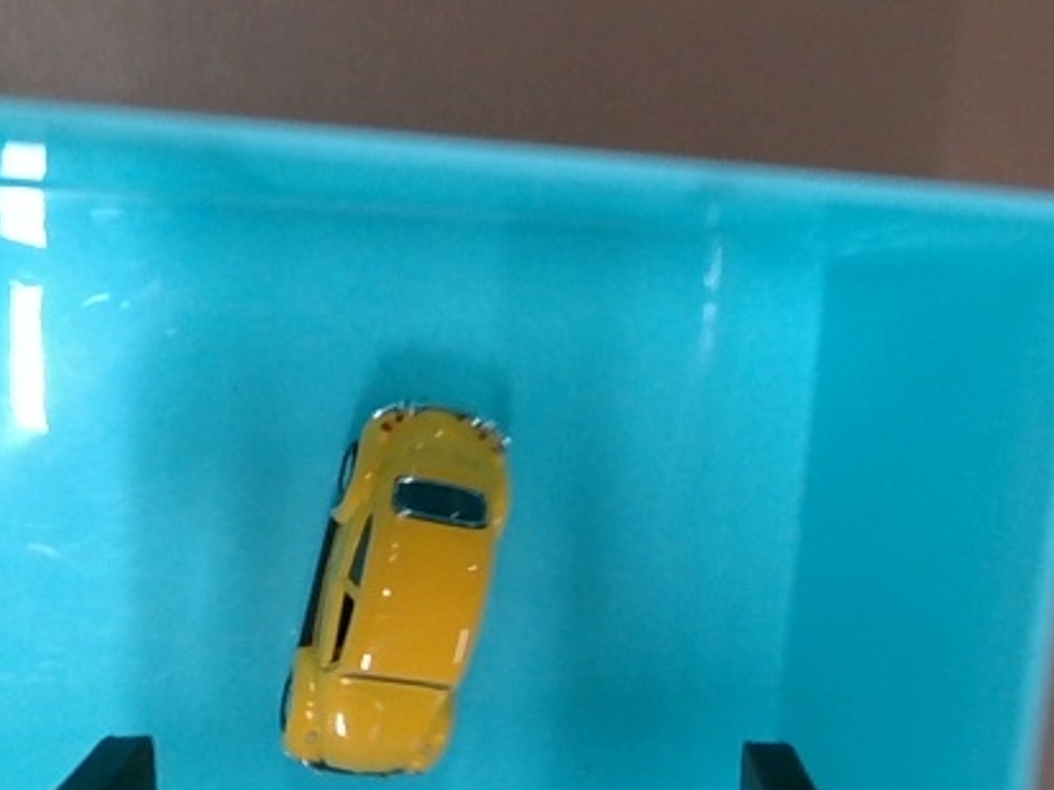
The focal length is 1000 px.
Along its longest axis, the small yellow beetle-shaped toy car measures 10 centimeters.
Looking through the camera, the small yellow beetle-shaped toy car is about 24 centimeters away.
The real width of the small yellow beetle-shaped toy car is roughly 4 centimeters.
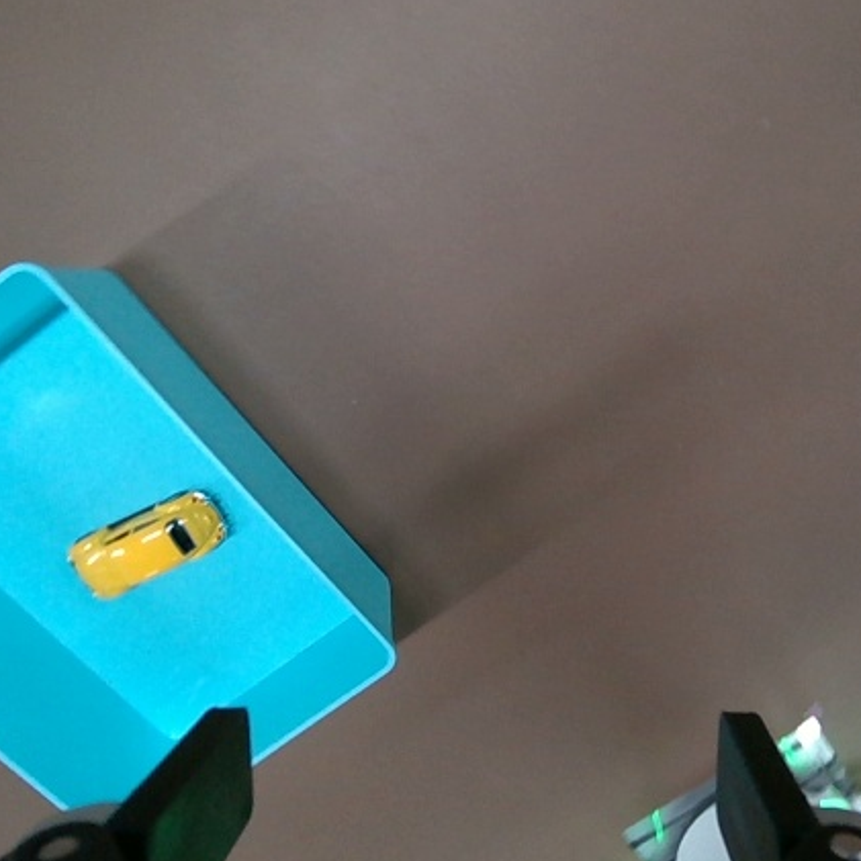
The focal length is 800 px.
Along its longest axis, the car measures 11 centimeters.
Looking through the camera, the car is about 54 centimeters away.
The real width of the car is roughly 5 centimeters.
